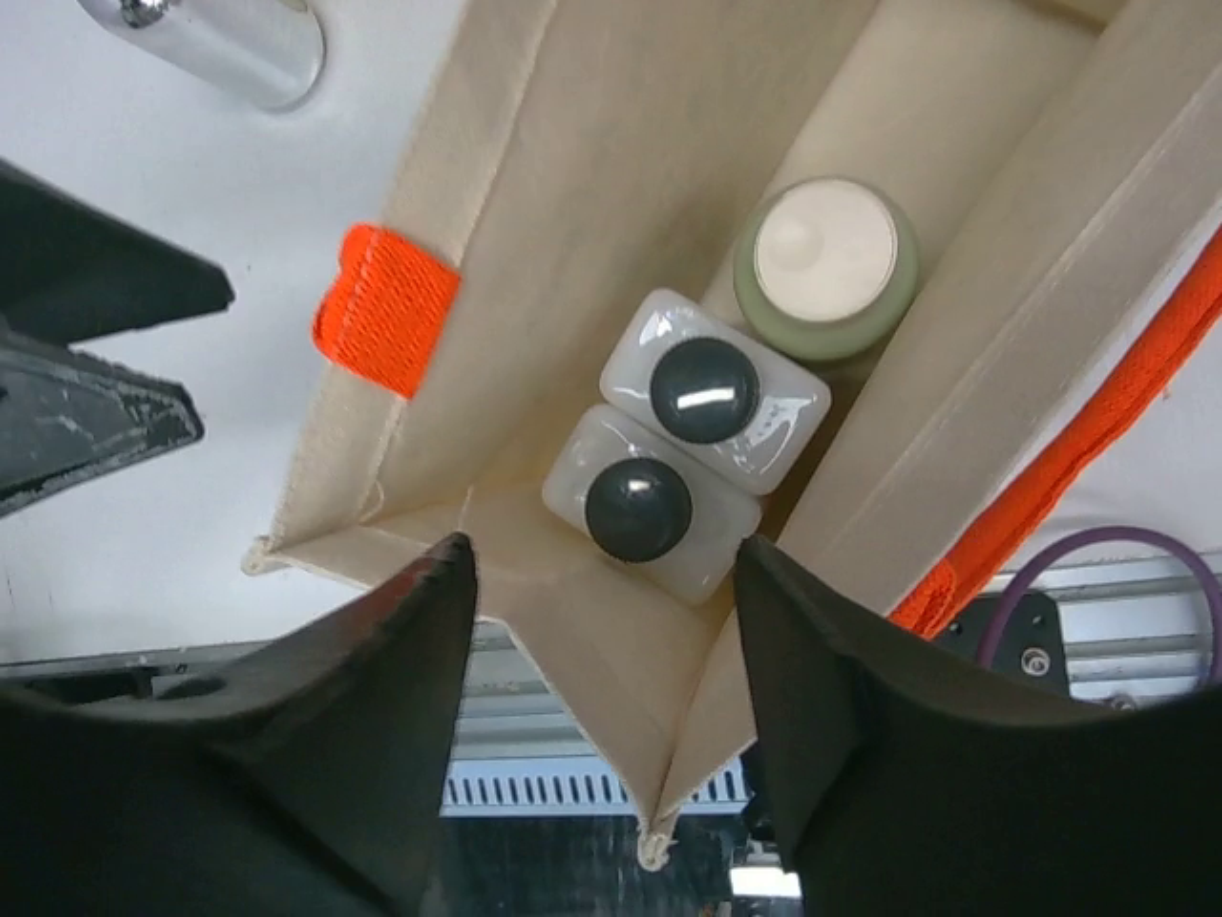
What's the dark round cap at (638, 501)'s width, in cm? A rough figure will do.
4 centimeters
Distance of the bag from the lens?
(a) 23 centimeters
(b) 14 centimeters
a
